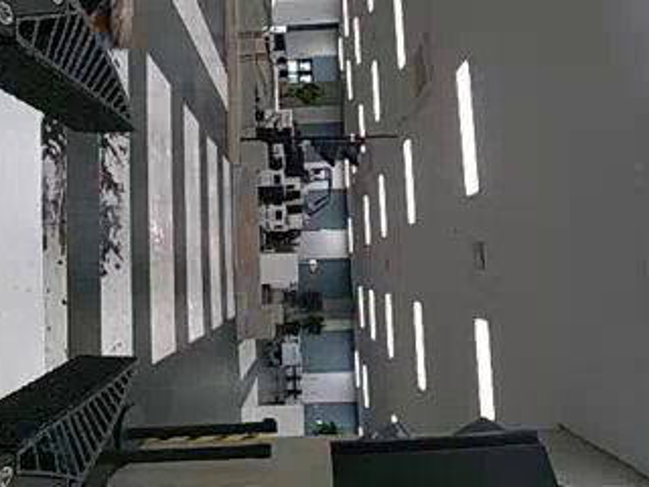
Query: Checking: how far is the spot at (643,203) from my camera right now, in m?
Result: Somewhere near 2.19 m.
Query: Checking: how far is the spot at (497,120) from my camera right now, in m?
Result: Somewhere near 3.71 m.
Query: Checking: how far is the spot at (546,179) from my camera right now, in m?
Result: Somewhere near 3.03 m.
Query: Checking: how far is the spot at (457,323) from my camera right now, in m?
Result: Somewhere near 4.89 m.
Query: Checking: how far is the spot at (213,124) from my camera right now, in m?
Result: Somewhere near 5.43 m.
Query: Checking: how far is the spot at (106,348) from my camera right now, in m?
Result: Somewhere near 2.32 m.
Query: How far is the spot at (546,179) away from the spot at (497,120), in m?
Result: My estimate is 0.90 m.
Query: The spot at (522,337) — depth, in m?
Result: That's 3.44 m.
